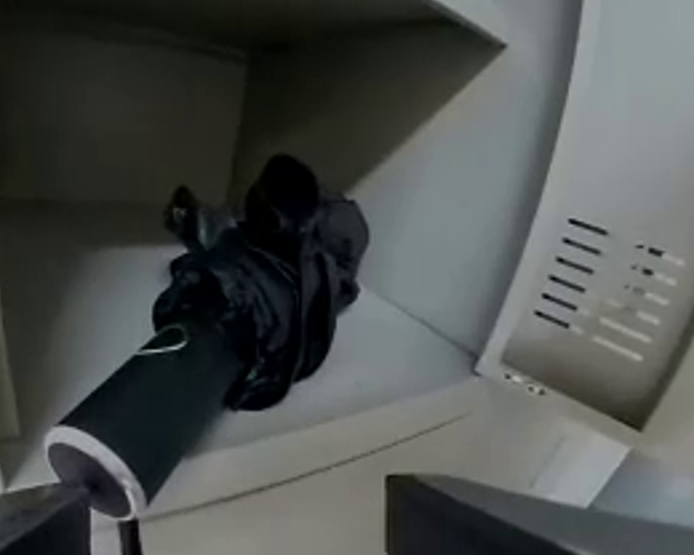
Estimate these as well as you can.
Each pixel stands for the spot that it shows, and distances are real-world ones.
**The point at (x=33, y=4) from the point at (x=17, y=174), distance? A rough figure will do.**
0.19 meters.

**Give the depth of the point at (x=137, y=100) relative to the camera. A rough figure will do.**
0.40 meters.

**Which is closer to where the photo was taken from, the point at (x=425, y=526) or the point at (x=94, y=193)?**
The point at (x=425, y=526).

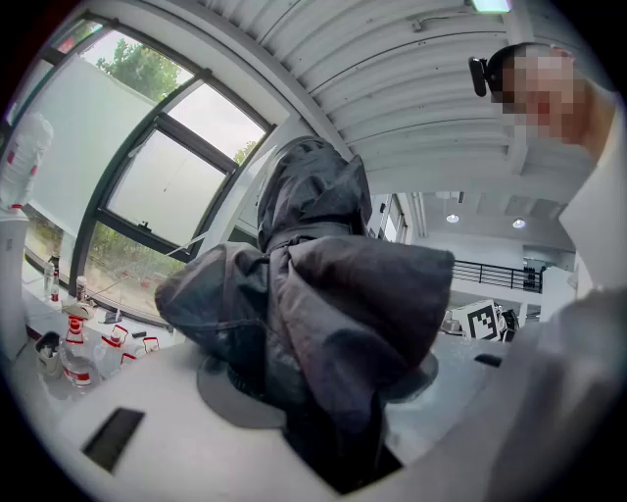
**The point at (x=376, y=121) from the point at (x=207, y=163), distance? A rough figure will do.**
1.64 meters.

**Give the depth of the point at (x=413, y=169) relative to the camera. A rough figure will do.**
1.44 meters.

**Which is closer to where the photo was taken from, the point at (x=375, y=160) or the point at (x=329, y=118)?**
The point at (x=329, y=118).

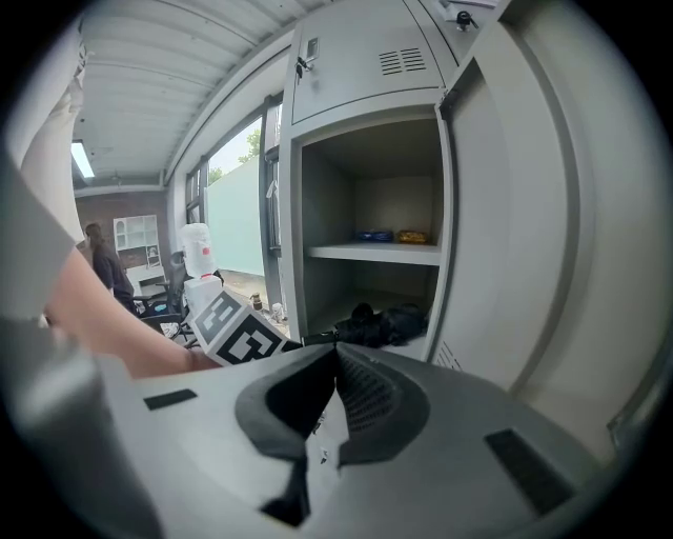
**The umbrella at (x=383, y=321) from the point at (x=256, y=143), distance? A rough figure will do.**
1.80 meters.

**Give the depth of the umbrella at (x=383, y=321) relative to the camera. A rough figure will do.**
0.32 meters.

**Which is closer to where the photo was taken from, the point at (x=416, y=132) or the point at (x=212, y=283)?**
The point at (x=416, y=132).

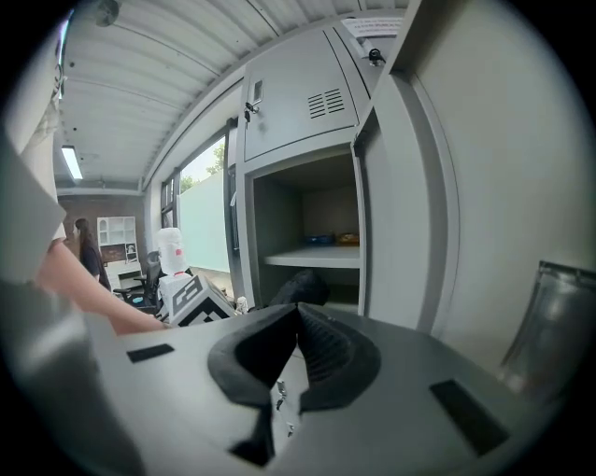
**The point at (x=262, y=255) from the point at (x=318, y=168), distance? A rough figure will do.**
0.25 meters.

**Give the depth of the point at (x=374, y=339) relative to the camera. A rough figure will do.**
0.05 meters.

**Which is closer to where the photo was taken from, the point at (x=318, y=168) or the point at (x=423, y=246)?**
The point at (x=423, y=246).

